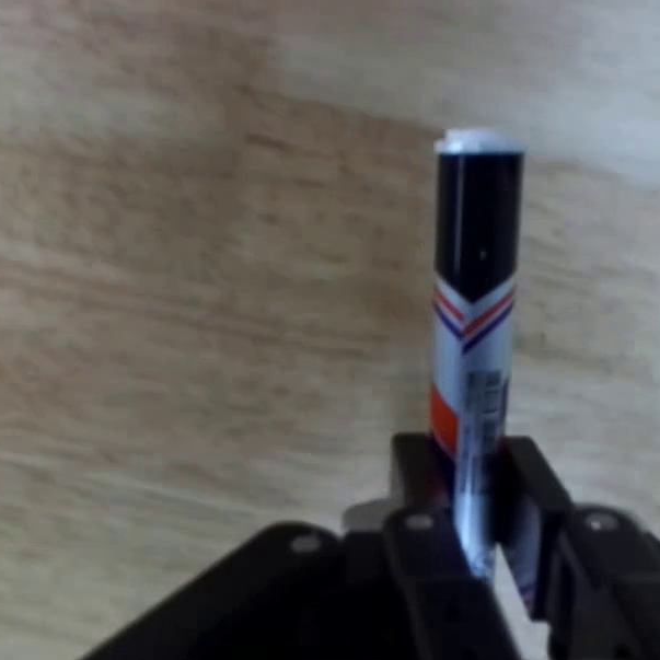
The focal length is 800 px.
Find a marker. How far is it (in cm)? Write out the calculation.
Position in the image: (477, 154)
Edge pixels: (433, 352), (512, 354)
Size in pixels = √((512 − 433)² + (354 − 352)²) = 79 px
True size ≈ 1.5 cm
Distance = focal length × true size ÷ size in pixels = 800 × 1.5 ÷ 79 = 15.2 cm
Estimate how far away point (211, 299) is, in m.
0.21
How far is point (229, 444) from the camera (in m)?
0.22
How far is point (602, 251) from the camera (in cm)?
20.5
